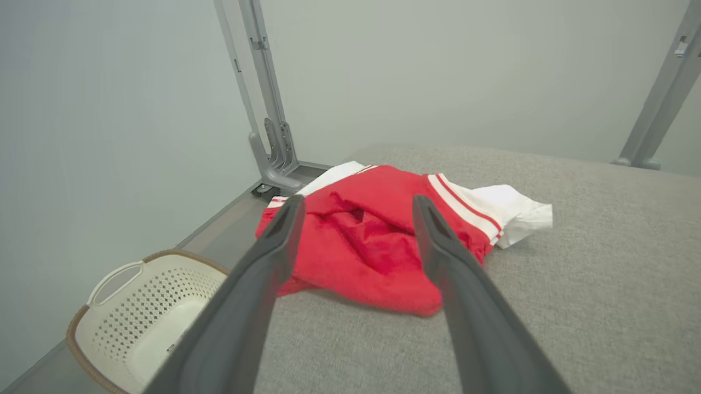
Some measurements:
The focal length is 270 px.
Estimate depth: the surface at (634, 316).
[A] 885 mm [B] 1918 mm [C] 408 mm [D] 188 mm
D
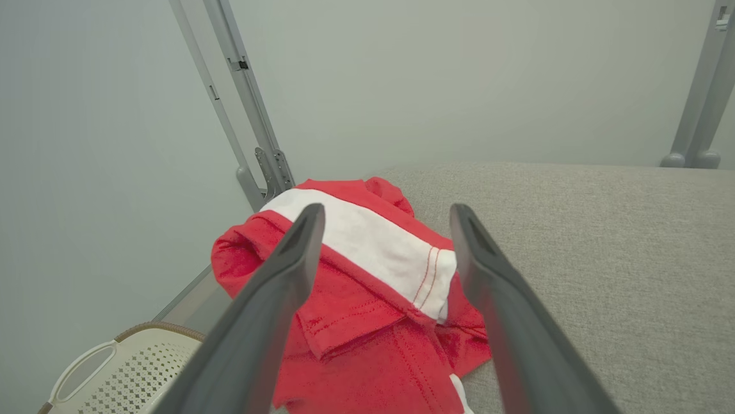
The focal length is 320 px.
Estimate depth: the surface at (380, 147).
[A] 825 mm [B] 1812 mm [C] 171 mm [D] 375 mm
A
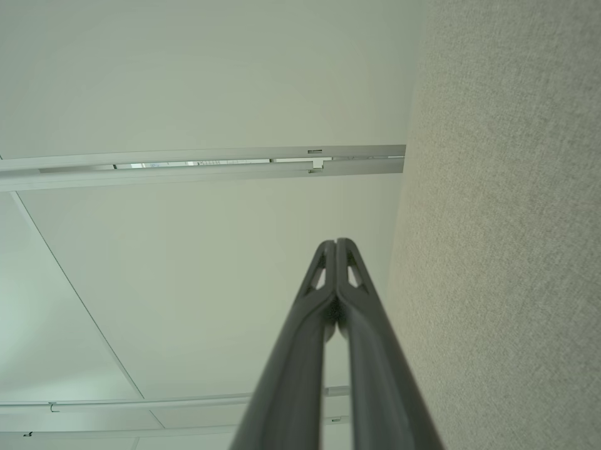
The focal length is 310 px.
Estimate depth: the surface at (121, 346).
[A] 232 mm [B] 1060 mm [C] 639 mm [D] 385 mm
B
